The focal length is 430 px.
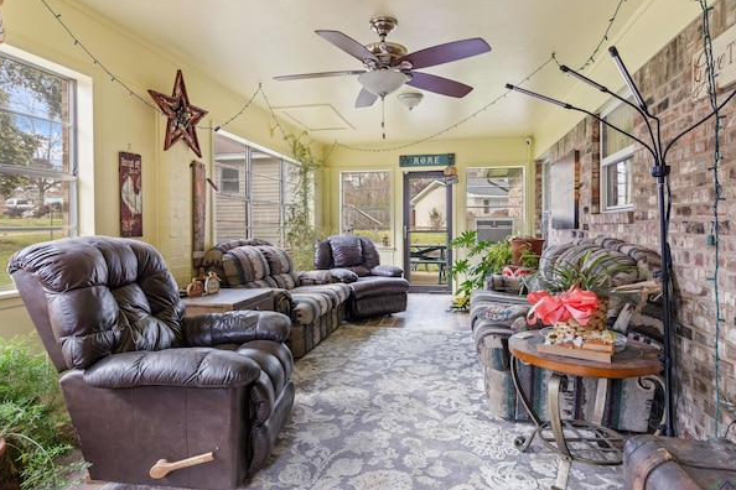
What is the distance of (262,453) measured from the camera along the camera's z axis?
1.85 meters

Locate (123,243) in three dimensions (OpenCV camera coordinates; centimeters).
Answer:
(-131, -1, 225)

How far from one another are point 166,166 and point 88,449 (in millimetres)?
2226

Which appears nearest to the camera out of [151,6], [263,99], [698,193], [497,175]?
[698,193]

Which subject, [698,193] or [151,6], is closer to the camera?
[698,193]

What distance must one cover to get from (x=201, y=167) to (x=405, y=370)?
2.54m

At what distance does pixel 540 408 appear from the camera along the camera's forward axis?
2.35m

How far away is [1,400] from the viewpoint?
5.70ft

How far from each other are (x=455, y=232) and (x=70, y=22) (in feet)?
18.3

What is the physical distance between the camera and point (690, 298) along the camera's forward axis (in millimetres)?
2076

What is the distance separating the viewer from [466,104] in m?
4.85

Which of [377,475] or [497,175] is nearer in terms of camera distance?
[377,475]

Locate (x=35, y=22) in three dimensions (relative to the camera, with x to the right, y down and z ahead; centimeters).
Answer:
(-187, -125, 235)

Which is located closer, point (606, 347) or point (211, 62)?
point (606, 347)

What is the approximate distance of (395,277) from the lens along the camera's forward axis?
5.44 m

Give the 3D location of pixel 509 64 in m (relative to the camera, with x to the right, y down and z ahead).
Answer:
(1.21, -1.55, 3.67)

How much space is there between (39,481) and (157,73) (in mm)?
2806

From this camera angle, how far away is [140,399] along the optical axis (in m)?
1.73

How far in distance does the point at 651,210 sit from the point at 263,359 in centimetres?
239

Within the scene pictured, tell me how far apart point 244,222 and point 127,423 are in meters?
3.38

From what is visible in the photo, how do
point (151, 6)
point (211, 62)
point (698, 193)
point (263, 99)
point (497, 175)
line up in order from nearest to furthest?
point (698, 193), point (151, 6), point (211, 62), point (263, 99), point (497, 175)

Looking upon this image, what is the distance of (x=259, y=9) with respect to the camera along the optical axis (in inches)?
106

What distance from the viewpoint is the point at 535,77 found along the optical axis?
401 centimetres
